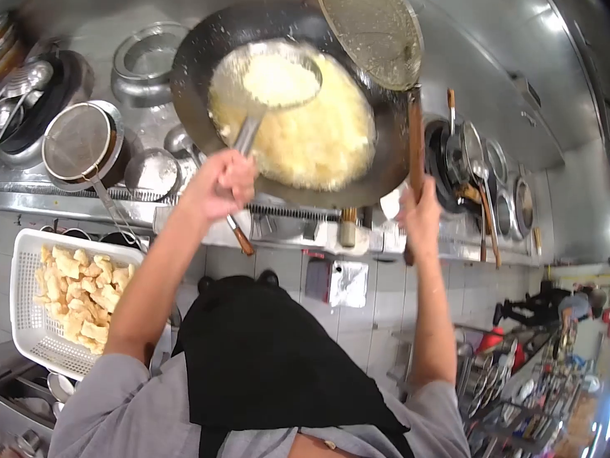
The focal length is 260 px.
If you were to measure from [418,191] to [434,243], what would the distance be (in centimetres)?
9.8

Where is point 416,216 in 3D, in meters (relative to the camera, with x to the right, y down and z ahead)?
(0.184, -0.021, 0.393)

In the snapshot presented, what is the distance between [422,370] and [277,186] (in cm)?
52.0

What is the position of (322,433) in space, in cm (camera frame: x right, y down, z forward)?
(2.1, 17.5, 16.8)

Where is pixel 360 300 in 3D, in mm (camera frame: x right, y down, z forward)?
(318, 400, 1390)

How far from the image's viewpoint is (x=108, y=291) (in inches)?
18.27

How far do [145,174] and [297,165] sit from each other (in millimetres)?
516

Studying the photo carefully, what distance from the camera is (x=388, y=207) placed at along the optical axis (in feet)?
2.798

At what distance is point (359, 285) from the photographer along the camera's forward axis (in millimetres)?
1389

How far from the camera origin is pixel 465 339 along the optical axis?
1.853 meters

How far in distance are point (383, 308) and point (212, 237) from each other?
1.571 m

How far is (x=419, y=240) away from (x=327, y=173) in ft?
1.138

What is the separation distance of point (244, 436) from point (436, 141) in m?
1.221

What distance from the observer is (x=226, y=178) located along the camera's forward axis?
325mm

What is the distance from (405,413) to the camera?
243 mm

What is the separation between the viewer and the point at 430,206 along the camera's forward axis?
390mm

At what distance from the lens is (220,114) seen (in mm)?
606

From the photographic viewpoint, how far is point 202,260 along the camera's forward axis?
4.667 ft
